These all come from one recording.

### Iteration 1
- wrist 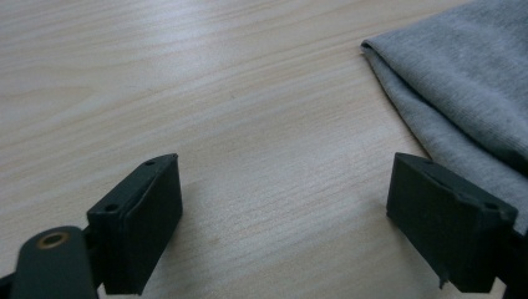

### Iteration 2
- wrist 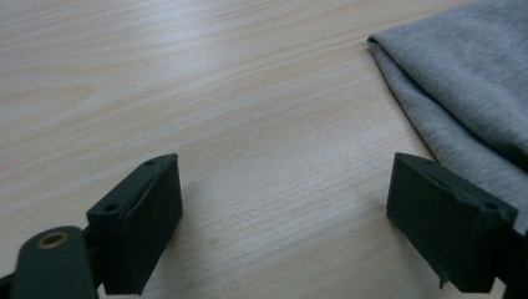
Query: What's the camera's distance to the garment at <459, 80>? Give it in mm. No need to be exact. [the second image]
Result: Around 111mm.
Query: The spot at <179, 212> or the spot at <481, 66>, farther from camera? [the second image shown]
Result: The spot at <481, 66>, by depth.
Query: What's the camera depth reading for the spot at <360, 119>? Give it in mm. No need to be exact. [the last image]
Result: Estimated at 123mm.
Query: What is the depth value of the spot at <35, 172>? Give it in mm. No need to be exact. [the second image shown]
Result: The spot at <35, 172> sits about 110mm away.
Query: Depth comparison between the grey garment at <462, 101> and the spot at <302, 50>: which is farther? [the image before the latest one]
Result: The spot at <302, 50>, by depth.
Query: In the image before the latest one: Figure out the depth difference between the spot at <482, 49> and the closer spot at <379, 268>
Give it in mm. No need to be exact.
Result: The spot at <482, 49> is 31mm farther back.
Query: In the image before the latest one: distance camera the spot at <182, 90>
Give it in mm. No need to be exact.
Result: It's 130mm away.
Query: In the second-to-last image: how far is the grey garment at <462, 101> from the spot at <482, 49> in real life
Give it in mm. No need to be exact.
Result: It comes to 37mm.
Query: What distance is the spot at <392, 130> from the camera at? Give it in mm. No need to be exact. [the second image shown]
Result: Roughly 121mm from the viewpoint.
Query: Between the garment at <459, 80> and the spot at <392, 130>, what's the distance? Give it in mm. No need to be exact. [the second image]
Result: roughly 33mm
